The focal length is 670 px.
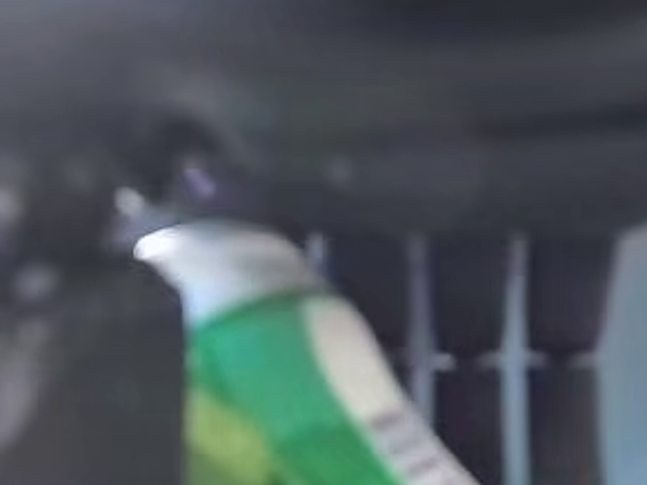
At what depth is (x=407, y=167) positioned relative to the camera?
0.206 ft

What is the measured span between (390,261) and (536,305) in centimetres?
3.2

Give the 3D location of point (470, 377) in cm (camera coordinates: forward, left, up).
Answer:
(12.8, -2.8, -2.6)

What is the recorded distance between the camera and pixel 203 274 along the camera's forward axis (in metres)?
0.095

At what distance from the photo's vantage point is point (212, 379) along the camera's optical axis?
0.085m

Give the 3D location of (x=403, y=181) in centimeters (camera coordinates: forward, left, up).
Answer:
(6.5, -0.8, 0.6)

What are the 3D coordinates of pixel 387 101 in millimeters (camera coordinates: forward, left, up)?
(56, -5, 11)

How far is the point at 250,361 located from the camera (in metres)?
0.086

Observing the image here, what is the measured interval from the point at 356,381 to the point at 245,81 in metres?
0.043

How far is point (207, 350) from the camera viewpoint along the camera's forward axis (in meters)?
0.087

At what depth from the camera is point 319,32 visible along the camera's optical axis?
0.171 feet

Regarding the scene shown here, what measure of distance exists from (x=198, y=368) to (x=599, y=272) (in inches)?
2.96

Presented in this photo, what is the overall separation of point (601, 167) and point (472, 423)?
3.14 inches

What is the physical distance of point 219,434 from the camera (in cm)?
8.1

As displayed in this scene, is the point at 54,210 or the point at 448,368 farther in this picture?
the point at 448,368

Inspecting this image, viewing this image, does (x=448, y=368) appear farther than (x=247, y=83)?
Yes

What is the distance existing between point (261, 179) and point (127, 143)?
0.012m

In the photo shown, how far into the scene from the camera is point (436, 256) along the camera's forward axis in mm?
119

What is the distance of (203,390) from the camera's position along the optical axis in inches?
3.31

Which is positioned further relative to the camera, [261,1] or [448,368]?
[448,368]

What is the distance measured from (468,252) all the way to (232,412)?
0.177 ft
